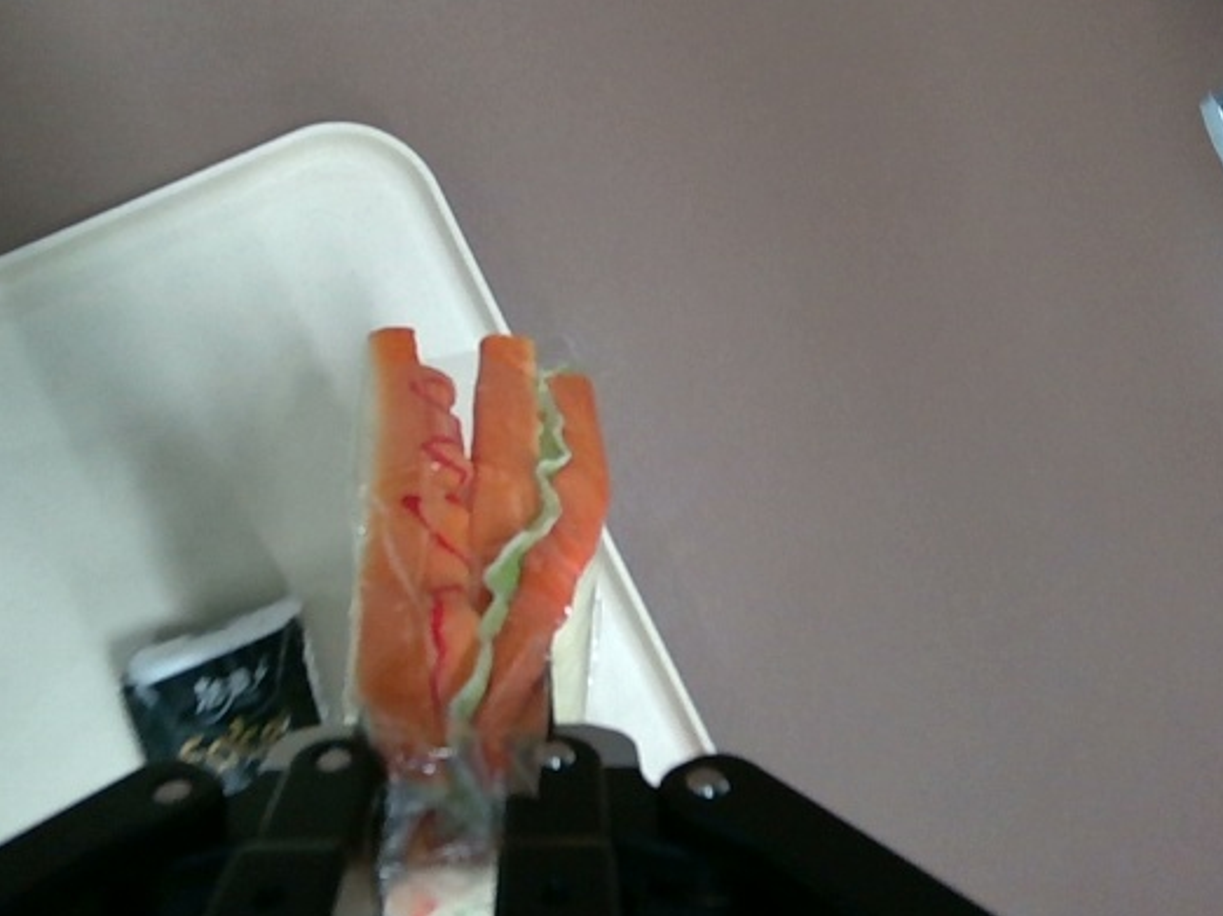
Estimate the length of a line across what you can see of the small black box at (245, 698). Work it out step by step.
Actual size ≈ 5.1 cm
Edge pixels: (139, 737), (311, 675)
Size in pixels = √((311 - 139)² + (737 - 675)²) = 183 px
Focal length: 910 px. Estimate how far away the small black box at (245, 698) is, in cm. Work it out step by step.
Depth = focal length × actual size / size in pixels = 910 × 5.1 / 183 = 25.4 cm
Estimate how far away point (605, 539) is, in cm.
31.9
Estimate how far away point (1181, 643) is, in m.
0.390
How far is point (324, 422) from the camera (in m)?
0.300
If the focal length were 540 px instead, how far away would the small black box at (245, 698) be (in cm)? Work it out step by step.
Depth = focal length × actual size / size in pixels = 540 × 5.1 / 183 = 15.0 cm
